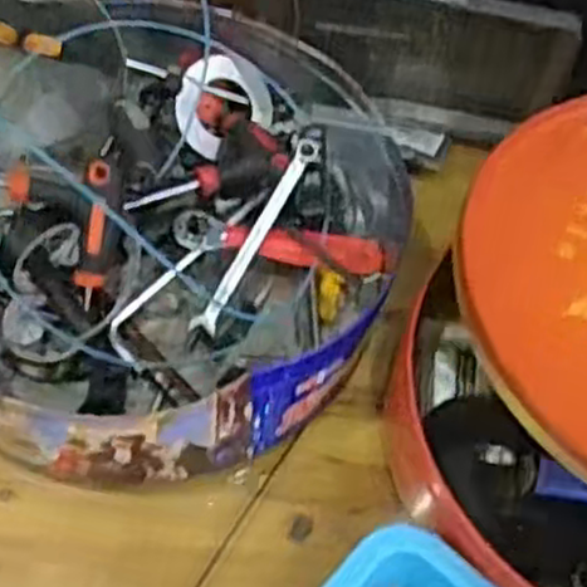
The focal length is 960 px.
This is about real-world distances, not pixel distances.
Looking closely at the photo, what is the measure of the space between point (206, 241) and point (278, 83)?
0.135m

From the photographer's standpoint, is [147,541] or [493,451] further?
[147,541]

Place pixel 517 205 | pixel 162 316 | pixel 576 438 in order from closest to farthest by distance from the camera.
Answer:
pixel 576 438
pixel 517 205
pixel 162 316

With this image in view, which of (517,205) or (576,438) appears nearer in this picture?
(576,438)

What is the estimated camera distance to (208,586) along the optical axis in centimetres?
51.2

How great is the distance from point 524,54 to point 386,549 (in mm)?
314

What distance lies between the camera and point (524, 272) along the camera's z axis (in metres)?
0.484

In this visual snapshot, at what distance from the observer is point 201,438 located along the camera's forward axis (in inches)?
19.46

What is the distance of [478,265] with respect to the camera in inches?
18.94

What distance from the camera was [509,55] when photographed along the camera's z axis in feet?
1.988

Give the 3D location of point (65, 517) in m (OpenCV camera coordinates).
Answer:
(-0.142, 0.140, 0.589)

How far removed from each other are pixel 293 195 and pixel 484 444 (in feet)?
0.606

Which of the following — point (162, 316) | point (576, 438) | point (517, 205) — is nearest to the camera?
point (576, 438)

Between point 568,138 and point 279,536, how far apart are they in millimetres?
270

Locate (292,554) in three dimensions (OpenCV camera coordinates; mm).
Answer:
(-1, 145, 530)

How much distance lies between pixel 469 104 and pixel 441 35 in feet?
0.192

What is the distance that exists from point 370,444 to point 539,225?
0.161 meters

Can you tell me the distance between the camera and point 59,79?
0.633m

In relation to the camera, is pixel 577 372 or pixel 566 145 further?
pixel 566 145

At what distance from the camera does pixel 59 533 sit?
0.587 m

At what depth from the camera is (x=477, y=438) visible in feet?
1.794

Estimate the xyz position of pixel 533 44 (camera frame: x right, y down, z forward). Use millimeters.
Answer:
(145, -151, 597)

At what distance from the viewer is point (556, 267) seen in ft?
1.607
